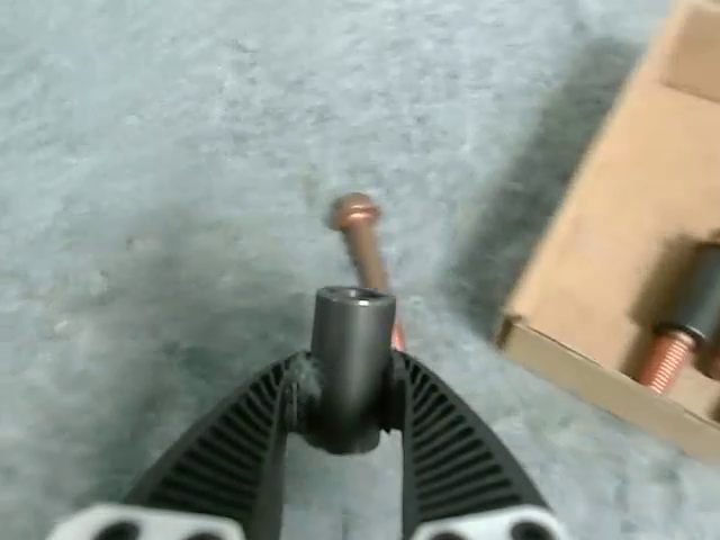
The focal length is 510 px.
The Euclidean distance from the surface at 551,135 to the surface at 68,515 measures 23.5 centimetres.
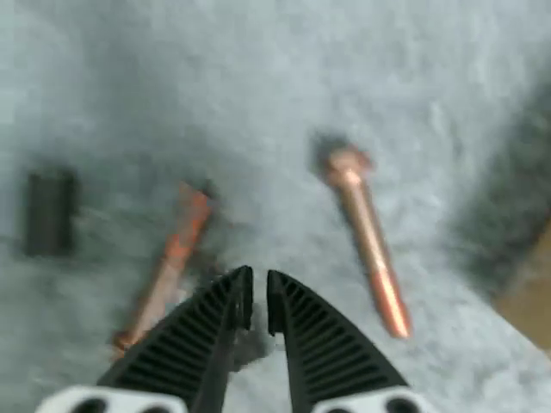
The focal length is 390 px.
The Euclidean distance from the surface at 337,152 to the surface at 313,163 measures 1.0 centimetres.
